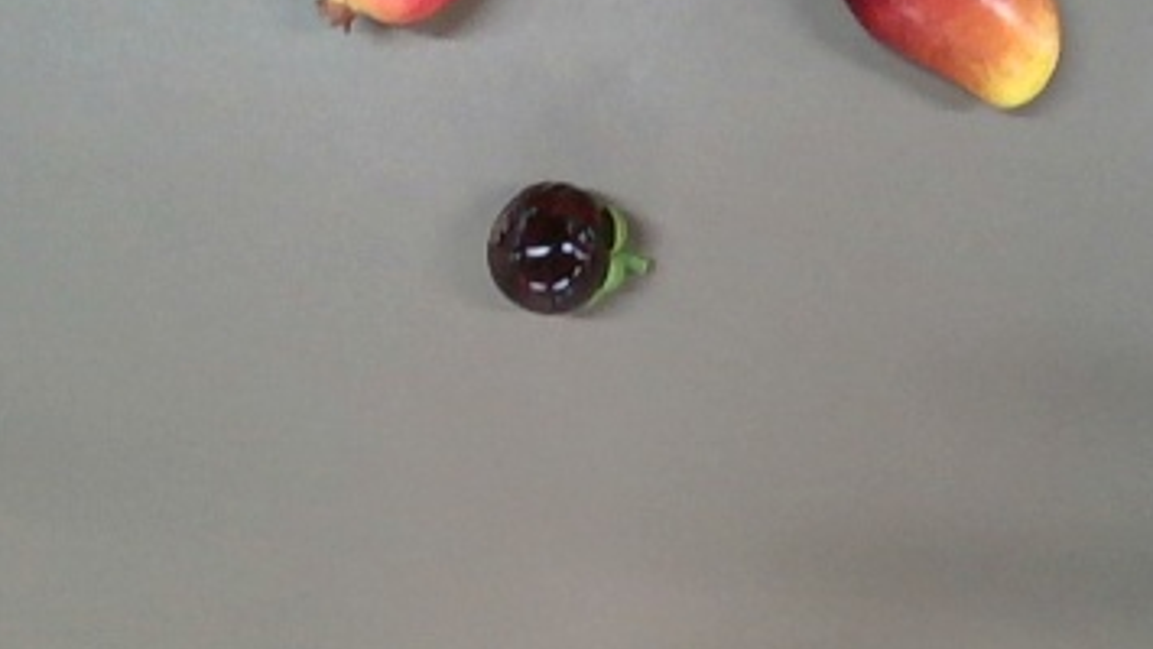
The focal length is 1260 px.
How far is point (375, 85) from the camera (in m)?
0.611
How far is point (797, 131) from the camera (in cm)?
60.4
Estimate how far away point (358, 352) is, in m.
0.642
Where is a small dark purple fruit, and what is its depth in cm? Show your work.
Location: (560, 254)
Edge pixels: (495, 280), (618, 214)
Size in the image = √((618 - 495)² + (280 - 214)²) = 140 px
Physical size ≈ 6.4 cm
Distance = focal length · physical size / size in the image = 1260 · 6.4 / 140 = 57.6 cm
